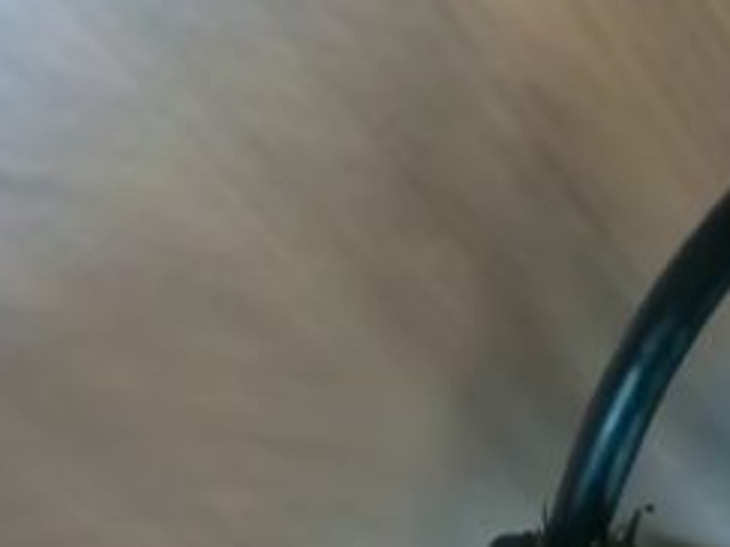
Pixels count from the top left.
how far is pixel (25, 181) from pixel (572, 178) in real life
0.063 m.
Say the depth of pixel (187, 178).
0.120 m.
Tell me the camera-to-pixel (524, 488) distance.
0.131 m.
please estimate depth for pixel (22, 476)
0.139 m.
